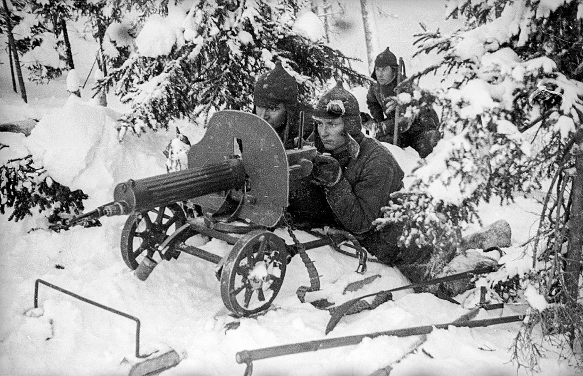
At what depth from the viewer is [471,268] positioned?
4.23 metres

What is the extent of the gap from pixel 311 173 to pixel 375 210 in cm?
68

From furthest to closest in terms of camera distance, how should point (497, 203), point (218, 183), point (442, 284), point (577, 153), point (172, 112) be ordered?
point (497, 203), point (172, 112), point (442, 284), point (218, 183), point (577, 153)

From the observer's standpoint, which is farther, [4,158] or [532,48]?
[4,158]

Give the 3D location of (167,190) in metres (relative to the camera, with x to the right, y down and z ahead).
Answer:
(-0.84, 0.01, 3.16)

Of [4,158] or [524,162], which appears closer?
[524,162]

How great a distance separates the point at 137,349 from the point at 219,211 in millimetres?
1231

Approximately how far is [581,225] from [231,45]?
13.6ft

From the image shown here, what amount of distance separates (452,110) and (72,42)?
8.13 meters

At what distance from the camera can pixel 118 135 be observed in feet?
16.9

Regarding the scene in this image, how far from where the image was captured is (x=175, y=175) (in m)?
3.26

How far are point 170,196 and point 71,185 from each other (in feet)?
6.30

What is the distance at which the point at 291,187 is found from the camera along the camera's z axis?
396cm

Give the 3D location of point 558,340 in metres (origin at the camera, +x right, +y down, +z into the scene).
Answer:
(1.60, 0.92, 2.78)

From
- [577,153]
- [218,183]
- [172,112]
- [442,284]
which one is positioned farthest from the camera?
[172,112]

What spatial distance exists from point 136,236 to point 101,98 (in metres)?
3.43

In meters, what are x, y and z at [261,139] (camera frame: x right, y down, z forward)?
(-0.23, -0.37, 3.50)

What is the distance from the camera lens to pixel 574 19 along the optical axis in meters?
2.43

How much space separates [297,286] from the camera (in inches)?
163

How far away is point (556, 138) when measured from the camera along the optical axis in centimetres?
250

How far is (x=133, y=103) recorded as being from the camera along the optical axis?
17.5ft

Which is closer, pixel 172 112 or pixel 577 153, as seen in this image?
pixel 577 153

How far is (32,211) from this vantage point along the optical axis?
434 cm
